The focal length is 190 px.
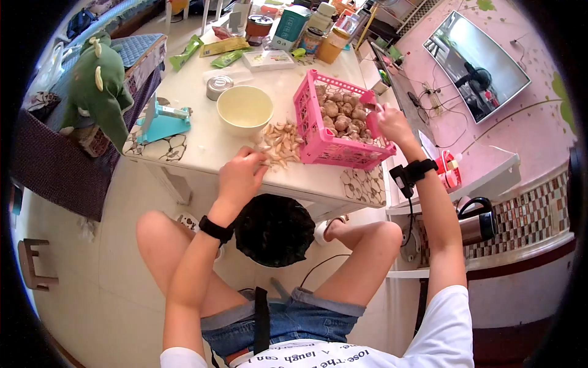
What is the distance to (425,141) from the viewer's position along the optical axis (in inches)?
43.76

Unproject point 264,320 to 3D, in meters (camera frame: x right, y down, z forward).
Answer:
(-0.069, 0.280, 0.330)

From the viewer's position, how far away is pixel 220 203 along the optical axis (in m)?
0.294

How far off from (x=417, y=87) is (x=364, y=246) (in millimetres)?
1957

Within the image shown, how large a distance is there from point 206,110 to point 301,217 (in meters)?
0.434

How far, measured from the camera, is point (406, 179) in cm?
32.6

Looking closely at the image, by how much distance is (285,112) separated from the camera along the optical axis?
18.82 inches

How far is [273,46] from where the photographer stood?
54.2cm

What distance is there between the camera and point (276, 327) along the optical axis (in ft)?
1.043

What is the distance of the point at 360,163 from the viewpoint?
1.575 feet

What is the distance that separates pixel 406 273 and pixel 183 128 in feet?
4.365

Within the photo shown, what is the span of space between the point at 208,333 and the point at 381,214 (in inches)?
47.15

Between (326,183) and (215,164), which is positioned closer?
(215,164)

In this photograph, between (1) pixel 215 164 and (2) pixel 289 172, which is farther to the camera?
(2) pixel 289 172

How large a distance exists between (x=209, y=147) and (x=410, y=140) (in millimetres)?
400

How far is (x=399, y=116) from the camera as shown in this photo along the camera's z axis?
1.066ft

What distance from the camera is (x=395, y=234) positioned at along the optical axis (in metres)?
0.469

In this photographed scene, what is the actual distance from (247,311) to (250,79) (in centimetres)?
59.1

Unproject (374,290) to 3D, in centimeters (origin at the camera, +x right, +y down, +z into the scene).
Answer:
(21.3, 27.5, 43.0)

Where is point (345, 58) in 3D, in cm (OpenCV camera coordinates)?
(25.0, -65.8, 75.5)
